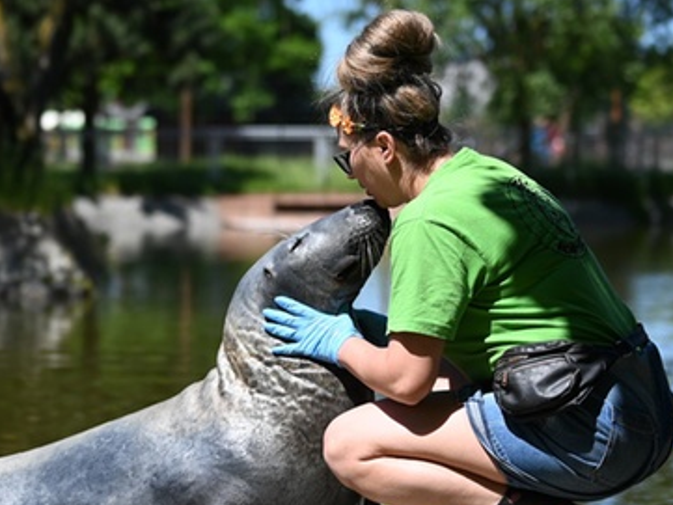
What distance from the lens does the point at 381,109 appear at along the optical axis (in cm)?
524

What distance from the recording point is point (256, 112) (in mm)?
75133

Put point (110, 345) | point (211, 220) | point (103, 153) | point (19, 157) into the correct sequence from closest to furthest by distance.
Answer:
point (110, 345)
point (19, 157)
point (211, 220)
point (103, 153)

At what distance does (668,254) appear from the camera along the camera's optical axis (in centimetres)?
2800

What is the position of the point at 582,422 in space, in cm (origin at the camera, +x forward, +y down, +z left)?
(521, 48, -70)

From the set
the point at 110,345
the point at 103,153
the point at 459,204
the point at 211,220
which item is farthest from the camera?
the point at 103,153

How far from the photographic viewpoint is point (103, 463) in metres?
5.75

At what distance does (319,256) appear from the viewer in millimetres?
5532

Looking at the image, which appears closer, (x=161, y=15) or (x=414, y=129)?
(x=414, y=129)

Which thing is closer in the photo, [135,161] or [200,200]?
[200,200]

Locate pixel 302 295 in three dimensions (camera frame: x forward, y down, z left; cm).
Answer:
(562, 13, 10)

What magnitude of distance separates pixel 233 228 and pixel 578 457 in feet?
105

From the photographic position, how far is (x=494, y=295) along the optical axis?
522 cm

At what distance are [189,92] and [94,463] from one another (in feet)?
170

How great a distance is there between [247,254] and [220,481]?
22551mm

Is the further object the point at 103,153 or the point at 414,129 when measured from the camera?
the point at 103,153

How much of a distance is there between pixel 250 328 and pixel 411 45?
1055 mm

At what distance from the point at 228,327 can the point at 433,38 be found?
45.1 inches

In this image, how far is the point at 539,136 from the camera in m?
55.9

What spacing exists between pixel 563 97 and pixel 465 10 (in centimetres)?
388

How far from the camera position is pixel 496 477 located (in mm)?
5370

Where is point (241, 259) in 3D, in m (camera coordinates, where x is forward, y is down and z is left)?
(26.36, 0.11, 1.38)

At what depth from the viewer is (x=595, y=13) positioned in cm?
4539
